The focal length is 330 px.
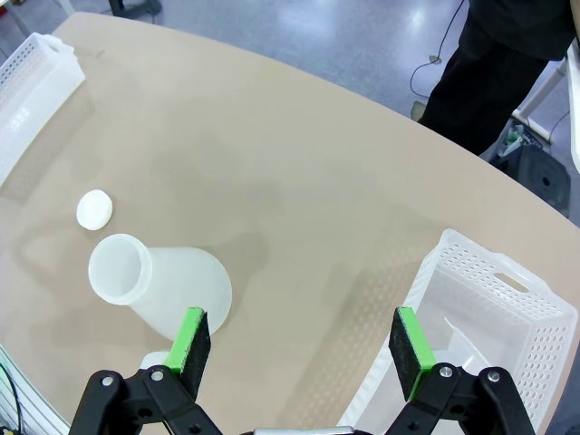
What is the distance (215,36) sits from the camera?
1657 mm

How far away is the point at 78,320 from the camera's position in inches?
13.43

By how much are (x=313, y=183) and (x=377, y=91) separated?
1.343 meters

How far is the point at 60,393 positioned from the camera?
30.9 centimetres

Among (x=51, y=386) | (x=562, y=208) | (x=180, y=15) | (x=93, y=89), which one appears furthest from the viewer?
(x=180, y=15)

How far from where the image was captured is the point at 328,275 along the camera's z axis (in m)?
0.361

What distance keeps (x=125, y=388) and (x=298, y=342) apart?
0.272 metres

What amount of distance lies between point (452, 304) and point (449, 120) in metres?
0.740

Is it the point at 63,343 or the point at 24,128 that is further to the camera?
the point at 24,128

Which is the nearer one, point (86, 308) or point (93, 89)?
point (86, 308)

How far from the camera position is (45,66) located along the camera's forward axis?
1.584 ft

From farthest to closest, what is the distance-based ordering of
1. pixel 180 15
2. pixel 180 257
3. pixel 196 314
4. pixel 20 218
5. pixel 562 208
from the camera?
pixel 180 15
pixel 562 208
pixel 20 218
pixel 180 257
pixel 196 314

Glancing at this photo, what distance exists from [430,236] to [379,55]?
1.588 metres

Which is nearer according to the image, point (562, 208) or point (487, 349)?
point (487, 349)

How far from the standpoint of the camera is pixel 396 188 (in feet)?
1.295

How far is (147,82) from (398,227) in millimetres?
432

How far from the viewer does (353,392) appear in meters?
0.320

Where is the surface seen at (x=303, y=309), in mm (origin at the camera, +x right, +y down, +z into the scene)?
(11, 94, 349)

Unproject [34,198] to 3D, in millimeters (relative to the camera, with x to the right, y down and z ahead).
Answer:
(-401, -39, 396)

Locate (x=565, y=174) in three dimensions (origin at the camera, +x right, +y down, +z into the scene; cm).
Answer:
(105.7, -18.9, 94.6)

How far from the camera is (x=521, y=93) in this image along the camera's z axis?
2.176 feet

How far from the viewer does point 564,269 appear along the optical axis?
35.9 cm

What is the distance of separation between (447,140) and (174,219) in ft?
1.259
